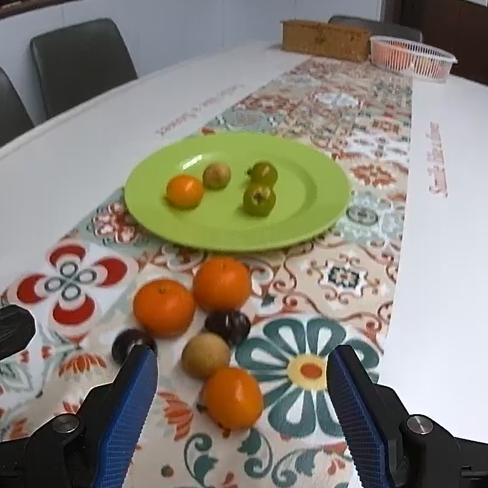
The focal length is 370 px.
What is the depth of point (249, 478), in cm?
16.7
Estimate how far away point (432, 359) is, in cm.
22.0
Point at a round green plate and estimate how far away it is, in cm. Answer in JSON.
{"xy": [311, 186], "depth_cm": 36.1}
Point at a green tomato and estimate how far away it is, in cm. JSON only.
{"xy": [258, 197], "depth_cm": 31.9}
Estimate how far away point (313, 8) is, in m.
1.64
